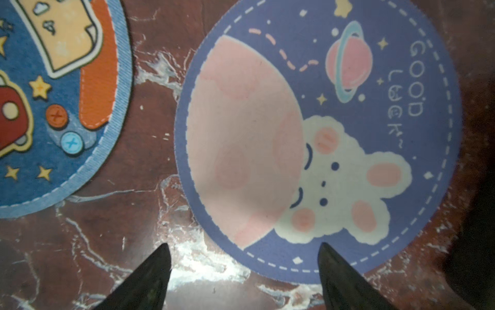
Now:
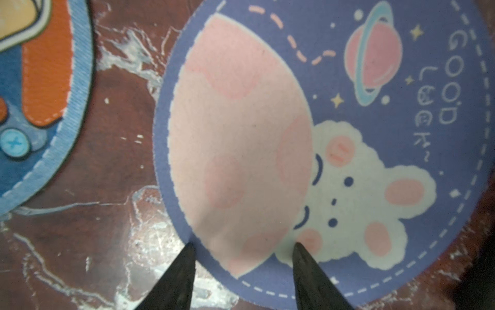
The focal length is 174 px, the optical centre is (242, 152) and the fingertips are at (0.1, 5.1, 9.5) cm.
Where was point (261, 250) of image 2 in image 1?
[263, 226]
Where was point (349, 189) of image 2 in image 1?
[335, 173]
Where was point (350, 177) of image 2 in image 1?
[336, 162]
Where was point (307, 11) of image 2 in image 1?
[294, 31]
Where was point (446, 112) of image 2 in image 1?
[413, 106]
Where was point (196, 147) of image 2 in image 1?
[208, 139]
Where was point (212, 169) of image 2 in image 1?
[221, 157]
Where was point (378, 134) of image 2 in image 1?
[357, 126]
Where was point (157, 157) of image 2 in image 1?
[177, 148]
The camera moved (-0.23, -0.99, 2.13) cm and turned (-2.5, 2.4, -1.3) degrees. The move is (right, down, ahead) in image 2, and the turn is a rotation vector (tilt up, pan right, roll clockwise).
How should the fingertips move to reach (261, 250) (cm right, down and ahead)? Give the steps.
Same point in image 1: (263, 226)
Lens distortion: small
Corrected for the turn = (263, 226) rotated by (2.5, -2.4, 1.3) degrees = (254, 217)
Parallax in y = 217 − 250 = -33 px
Pixels from centre = 217 − 152 = 65 px
Depth = (focal length × move down − pixels from centre × move ahead) / parallax = (174 × (-0.99) − 65 × 2.13) / (-33) = (-172.26 − 138.45) / (-33) = -310.71 / (-33) = 9.4 cm
Right of the camera ≈ 1.0 cm
Down from the camera ≈ 4.9 cm
From the fingertips = (right, down, depth) − fingertips = (1.0, 4.9, 9.4) − (0.1, 5.1, 9.5) = (0.9, -0.2, -0.1) cm
Between the fingers? yes
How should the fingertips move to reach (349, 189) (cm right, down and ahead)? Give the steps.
Same point in image 1: (335, 173)
Lens distortion: small
Corrected for the turn = (335, 173) rotated by (2.5, -2.4, 1.3) degrees = (325, 167)
Parallax in x = 325 − 349 = -24 px
Pixels from centre = 325 − 242 = 83 px
Depth = (focal length × move right − pixels from centre × move ahead) / parallax = (174 × (-0.23) − 83 × 2.13) / (-24) = (-40.02 − 176.79) / (-24) = -216.81 / (-24) = 9.0 cm
Right of the camera = (x − centre x) × depth / focal length = (349 − 242) × 9.0 / 174 = 5.5 cm
Down from the camera = (y − centre y) × depth / focal length = (189 − 152) × 9.0 / 174 = 1.9 cm
From the fingertips = (right, down, depth) − fingertips = (5.5, 1.9, 9.0) − (0.1, 5.1, 9.5) = (5.4, -3.2, -0.5) cm
Between the fingers? no
